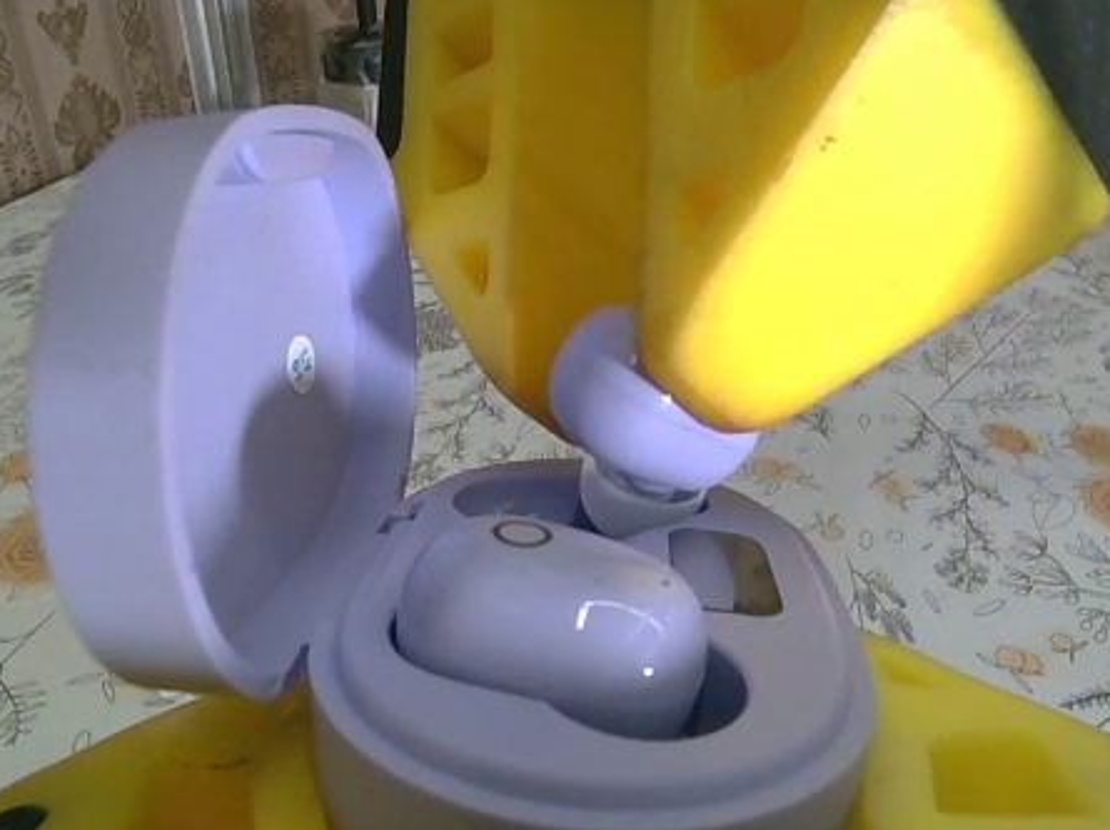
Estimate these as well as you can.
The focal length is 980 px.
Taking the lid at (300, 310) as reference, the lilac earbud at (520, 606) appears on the right side in the photo.
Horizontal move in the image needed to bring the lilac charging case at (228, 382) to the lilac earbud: right.
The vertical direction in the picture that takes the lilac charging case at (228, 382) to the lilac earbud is down.
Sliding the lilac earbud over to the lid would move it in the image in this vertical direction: up.
